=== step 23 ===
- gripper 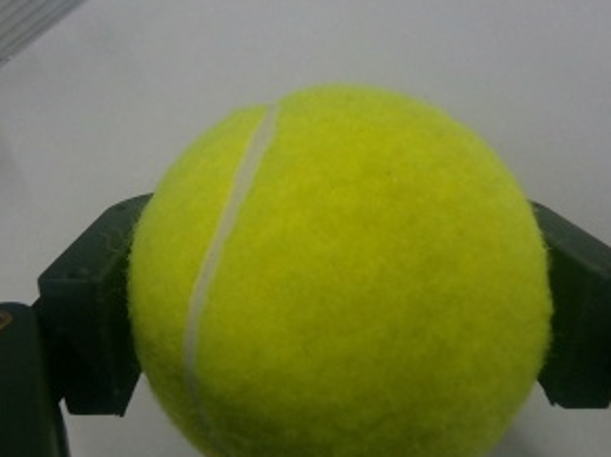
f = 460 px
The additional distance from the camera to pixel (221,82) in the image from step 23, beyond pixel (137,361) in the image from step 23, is 0.113 meters.
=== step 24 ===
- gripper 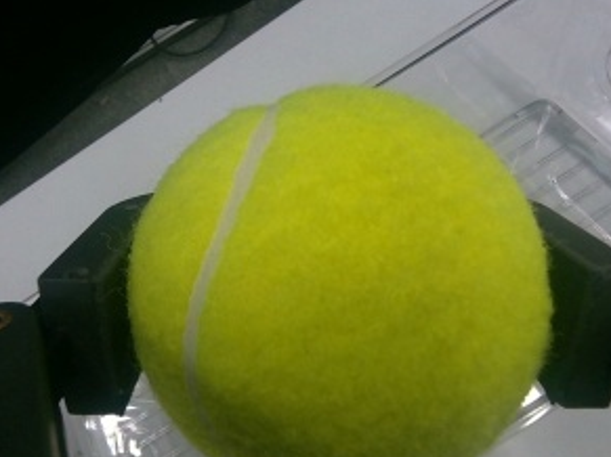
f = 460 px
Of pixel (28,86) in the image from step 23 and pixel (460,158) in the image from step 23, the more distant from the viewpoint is pixel (28,86) in the image from step 23.
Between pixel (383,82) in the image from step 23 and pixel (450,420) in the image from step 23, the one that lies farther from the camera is pixel (383,82) in the image from step 23.
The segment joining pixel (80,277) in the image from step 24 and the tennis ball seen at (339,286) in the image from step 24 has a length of 0.042 meters.
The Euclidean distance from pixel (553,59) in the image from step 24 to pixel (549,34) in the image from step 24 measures 0.014 meters.
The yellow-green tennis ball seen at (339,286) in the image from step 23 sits 0.058 meters from the camera.
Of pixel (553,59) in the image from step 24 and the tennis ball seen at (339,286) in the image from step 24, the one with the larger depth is pixel (553,59) in the image from step 24.
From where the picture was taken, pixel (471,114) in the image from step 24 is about 0.216 meters away.
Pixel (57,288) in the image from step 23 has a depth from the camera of 0.069 meters.
